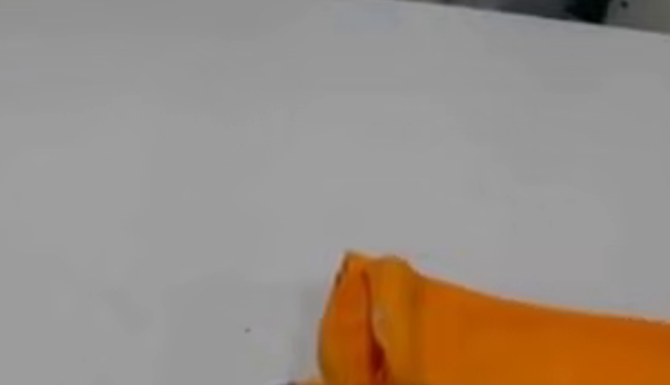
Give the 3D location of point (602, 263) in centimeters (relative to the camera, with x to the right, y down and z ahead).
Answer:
(11.3, 3.1, 31.0)

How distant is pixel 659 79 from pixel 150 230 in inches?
15.33

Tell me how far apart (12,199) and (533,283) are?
0.208 metres

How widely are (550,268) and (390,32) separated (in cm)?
25.6

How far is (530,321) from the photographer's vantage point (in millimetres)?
272

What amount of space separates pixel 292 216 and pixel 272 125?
79 millimetres

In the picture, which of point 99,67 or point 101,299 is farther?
point 99,67

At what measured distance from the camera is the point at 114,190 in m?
0.300

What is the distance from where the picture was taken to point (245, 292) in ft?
0.852

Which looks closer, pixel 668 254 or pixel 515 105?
pixel 668 254

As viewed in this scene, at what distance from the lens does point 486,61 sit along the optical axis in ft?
1.614

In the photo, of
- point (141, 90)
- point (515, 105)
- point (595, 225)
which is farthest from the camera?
point (515, 105)

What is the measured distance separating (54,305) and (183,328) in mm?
43

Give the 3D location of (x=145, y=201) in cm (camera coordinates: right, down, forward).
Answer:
(-7.7, 0.4, 29.7)

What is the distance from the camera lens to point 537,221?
0.330 m

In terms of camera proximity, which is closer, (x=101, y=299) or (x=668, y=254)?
(x=101, y=299)

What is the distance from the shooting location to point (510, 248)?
30.9 centimetres

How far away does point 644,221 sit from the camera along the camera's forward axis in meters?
0.345

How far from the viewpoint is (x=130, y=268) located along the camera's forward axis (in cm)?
26.1

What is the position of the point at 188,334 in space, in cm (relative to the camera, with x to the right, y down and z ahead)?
(-4.8, 4.7, 23.7)

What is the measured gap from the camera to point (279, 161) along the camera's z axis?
0.340 m

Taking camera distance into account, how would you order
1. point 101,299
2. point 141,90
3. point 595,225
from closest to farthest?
point 101,299 < point 595,225 < point 141,90

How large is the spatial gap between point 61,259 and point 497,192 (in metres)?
0.196
